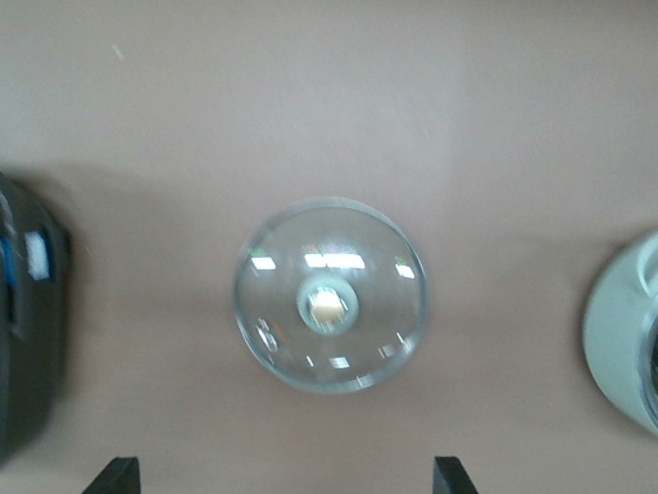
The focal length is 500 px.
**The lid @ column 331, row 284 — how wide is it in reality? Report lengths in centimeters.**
23.7

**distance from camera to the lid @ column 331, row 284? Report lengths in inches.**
22.9

